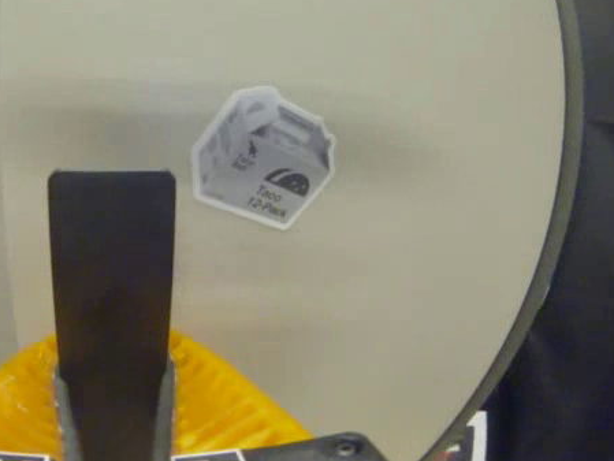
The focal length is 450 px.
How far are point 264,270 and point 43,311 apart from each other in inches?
3.30

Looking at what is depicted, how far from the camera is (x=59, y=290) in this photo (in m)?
0.10

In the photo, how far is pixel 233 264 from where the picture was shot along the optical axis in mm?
157

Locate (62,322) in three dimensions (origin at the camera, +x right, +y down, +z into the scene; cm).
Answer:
(-6.1, 2.9, 10.0)

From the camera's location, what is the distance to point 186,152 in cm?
13.6

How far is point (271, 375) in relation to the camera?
0.602 ft

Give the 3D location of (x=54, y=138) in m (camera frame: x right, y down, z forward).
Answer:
(-0.079, -0.033, 0.120)

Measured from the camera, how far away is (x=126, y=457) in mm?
120

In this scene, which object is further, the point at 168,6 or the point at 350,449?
the point at 168,6

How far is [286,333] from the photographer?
17.7 centimetres

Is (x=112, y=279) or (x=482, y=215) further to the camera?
(x=482, y=215)

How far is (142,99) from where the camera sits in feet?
0.41

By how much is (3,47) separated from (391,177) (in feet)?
0.49

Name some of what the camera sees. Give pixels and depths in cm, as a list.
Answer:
- box-shaped sticker [263,156]: 14.5 cm

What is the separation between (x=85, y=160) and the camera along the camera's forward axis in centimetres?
12.5

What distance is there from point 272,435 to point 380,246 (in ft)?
0.33

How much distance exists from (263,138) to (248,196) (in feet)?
0.07
